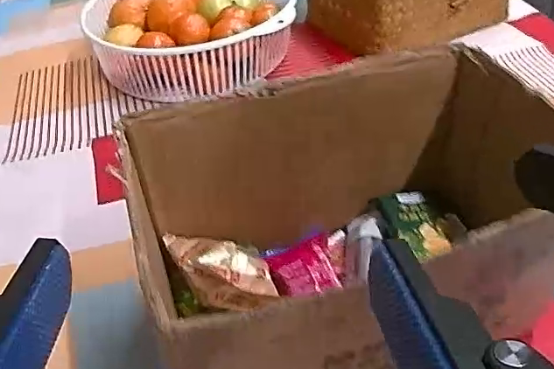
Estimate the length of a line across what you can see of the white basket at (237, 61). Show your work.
Physical span: about 22.1 cm
Edges: (91, 45), (295, 15)
Apparent span = sqrt((295 - 91)^2 + (45 - 15)^2) = 206 px
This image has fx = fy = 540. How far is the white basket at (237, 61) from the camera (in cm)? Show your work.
Depth = focal length * physical span / apparent span = 540 * 22.1 / 206 = 57.9 cm
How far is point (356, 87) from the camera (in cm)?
32.6
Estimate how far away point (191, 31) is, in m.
0.563
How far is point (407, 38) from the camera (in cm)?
59.7
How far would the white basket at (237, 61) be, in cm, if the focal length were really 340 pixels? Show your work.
Depth = focal length * physical span / apparent span = 340 * 22.1 / 206 = 36.5 cm
